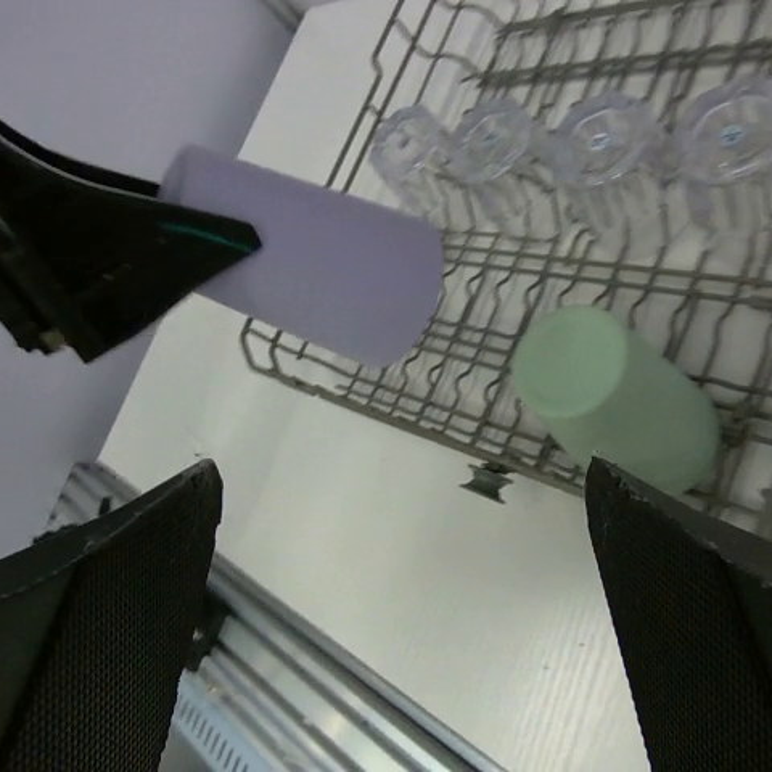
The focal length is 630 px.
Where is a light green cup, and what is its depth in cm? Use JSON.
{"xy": [610, 398], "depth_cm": 28.5}
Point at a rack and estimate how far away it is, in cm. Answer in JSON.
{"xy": [759, 328], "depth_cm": 38.8}
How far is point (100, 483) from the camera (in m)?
0.80
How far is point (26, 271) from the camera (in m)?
0.21
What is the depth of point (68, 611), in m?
0.08
